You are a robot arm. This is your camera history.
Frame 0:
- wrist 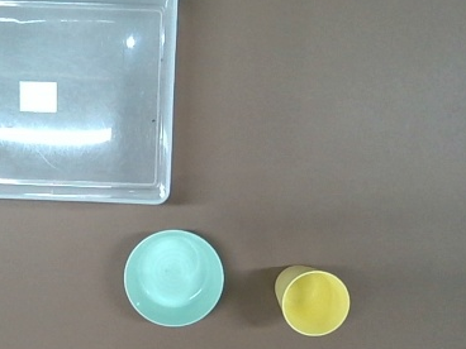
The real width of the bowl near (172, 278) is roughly 0.126 m.
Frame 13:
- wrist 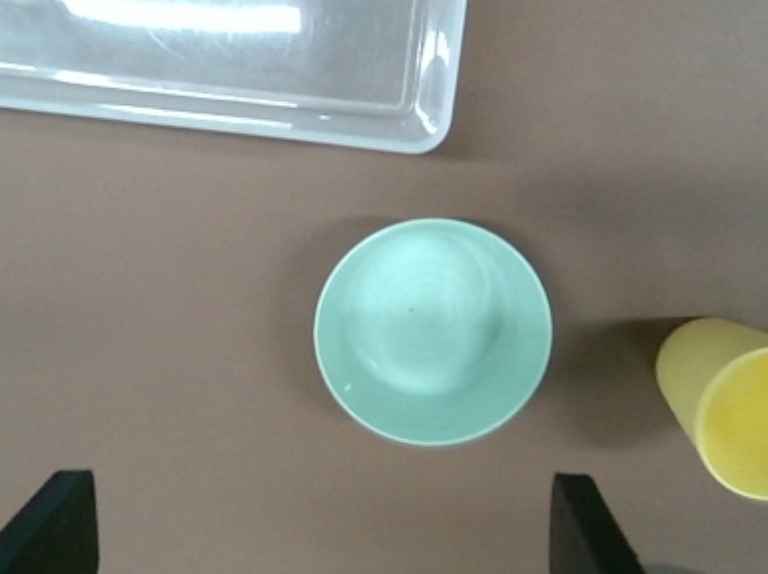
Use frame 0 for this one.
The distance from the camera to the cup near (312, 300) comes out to 0.604 m.
